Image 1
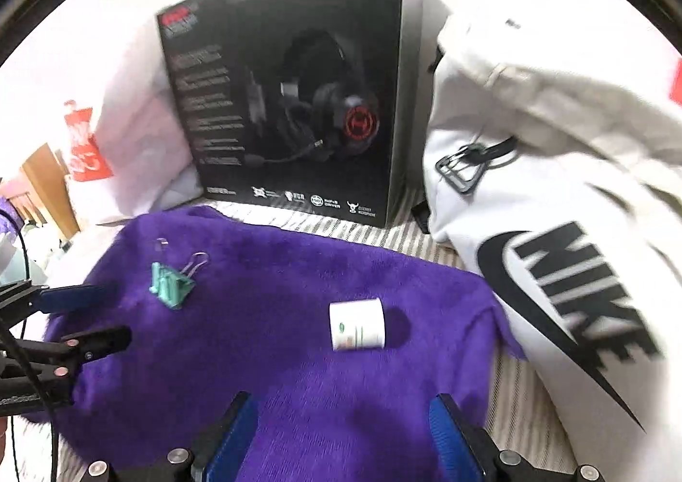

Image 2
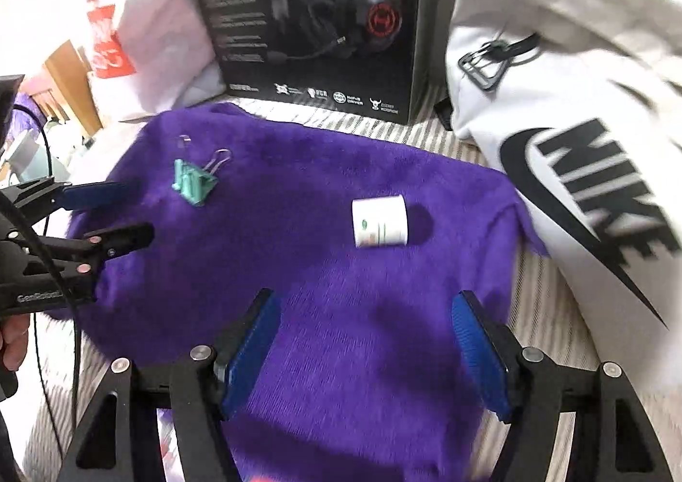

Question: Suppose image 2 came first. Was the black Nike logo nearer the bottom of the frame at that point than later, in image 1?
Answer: no

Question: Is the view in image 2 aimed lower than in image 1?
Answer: yes

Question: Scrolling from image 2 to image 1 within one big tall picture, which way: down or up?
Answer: up

